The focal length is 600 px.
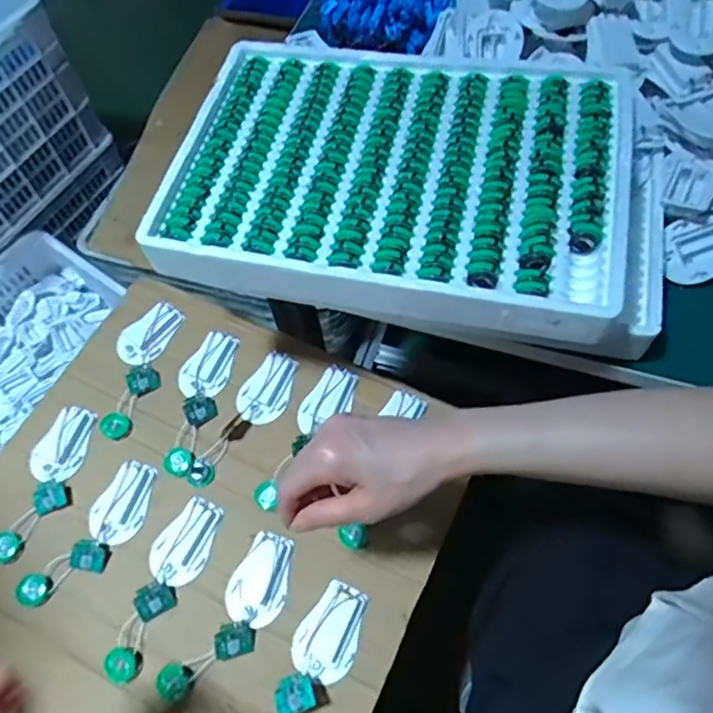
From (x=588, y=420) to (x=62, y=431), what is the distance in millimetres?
501

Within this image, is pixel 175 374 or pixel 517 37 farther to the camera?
pixel 175 374

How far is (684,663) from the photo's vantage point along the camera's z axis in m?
0.258

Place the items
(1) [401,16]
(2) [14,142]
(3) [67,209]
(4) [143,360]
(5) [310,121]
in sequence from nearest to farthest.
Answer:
(5) [310,121]
(1) [401,16]
(4) [143,360]
(2) [14,142]
(3) [67,209]

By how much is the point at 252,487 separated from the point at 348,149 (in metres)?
0.326

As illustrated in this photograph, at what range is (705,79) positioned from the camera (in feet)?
1.616

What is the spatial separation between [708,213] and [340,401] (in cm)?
36.2

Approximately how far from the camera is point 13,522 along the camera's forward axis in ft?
1.920

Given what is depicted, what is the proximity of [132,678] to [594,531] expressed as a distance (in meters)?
0.412

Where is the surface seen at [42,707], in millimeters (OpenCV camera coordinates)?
(-267, 298, 512)

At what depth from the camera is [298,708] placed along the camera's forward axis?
0.477m

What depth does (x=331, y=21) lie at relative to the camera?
0.627 metres

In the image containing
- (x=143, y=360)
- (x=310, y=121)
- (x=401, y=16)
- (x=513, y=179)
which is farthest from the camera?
(x=143, y=360)

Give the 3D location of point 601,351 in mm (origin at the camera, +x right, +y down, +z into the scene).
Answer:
(190, -4, 467)

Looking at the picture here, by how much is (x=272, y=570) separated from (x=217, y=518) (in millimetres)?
75

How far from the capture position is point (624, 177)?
0.450 m

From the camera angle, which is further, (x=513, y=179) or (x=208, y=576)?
(x=208, y=576)

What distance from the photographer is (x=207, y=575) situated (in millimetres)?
558

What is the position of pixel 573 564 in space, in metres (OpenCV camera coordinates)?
(0.181, 0.173, 0.503)

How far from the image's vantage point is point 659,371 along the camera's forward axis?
0.467 meters

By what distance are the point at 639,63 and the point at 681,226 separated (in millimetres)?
148

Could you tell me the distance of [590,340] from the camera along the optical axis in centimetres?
42.8

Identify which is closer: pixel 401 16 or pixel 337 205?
pixel 337 205
